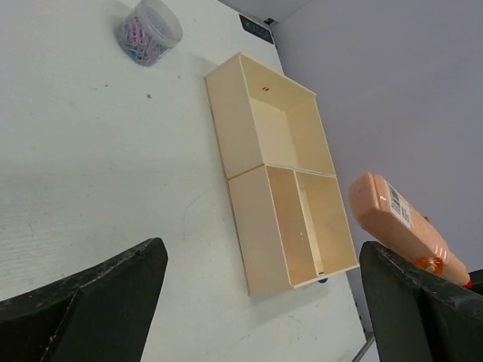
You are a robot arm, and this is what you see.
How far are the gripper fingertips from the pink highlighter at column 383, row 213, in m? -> Approximately 0.053 meters
